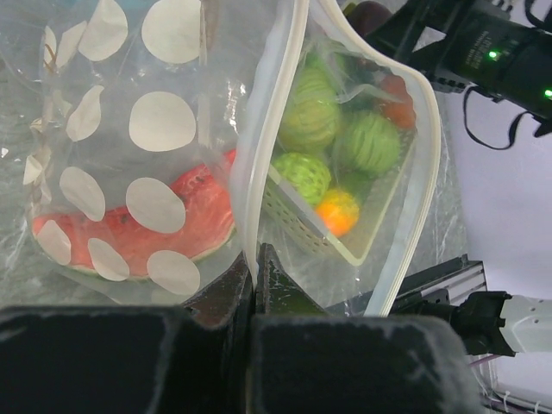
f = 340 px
Q1. Quick sanity check: pixel (480,301) more than 20 centimeters out from the camera?
A1. yes

Q2. Tell me the distance from the viewpoint to pixel (432,287).
A2. I'd say 63.8 centimeters.

Q3. Check which of pixel (444,276) and pixel (493,337) is farther from the camera.
A3. It would be pixel (444,276).

Q4. Which has more distance from the camera: pixel (480,118) or pixel (512,54)?
A4. Looks like pixel (480,118).

Q5. Would you say pixel (446,292) lies more than 160 centimeters from where the camera is?
A5. no

Q6. How distant is pixel (446,292) from pixel (480,118)?
A6. Roughly 39.8 centimeters in a straight line.

